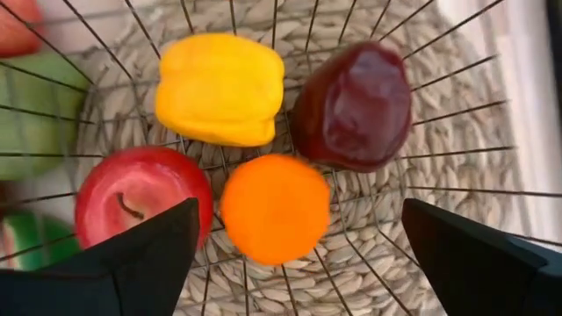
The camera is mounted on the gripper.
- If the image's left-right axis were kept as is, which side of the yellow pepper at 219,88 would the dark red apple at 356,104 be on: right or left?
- Right.
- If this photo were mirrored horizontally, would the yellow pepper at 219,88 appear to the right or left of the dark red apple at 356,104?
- Right.
